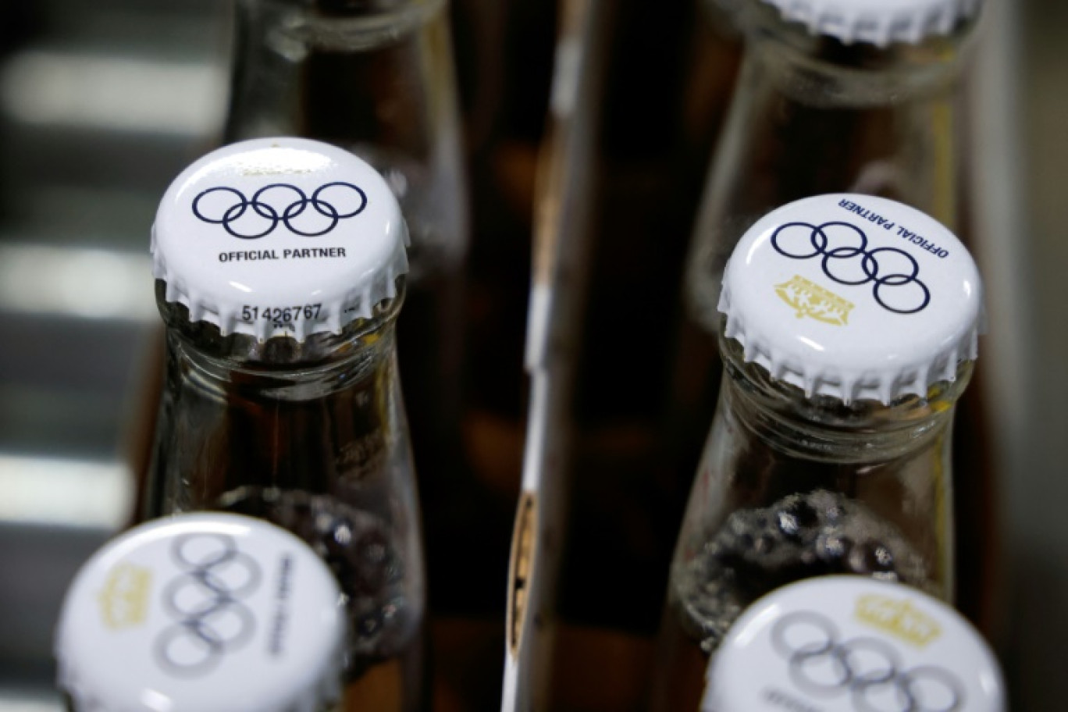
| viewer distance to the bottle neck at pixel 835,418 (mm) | 236 |
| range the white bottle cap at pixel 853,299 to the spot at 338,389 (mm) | 66 |
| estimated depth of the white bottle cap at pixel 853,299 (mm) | 232 |
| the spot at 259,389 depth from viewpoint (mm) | 242 |
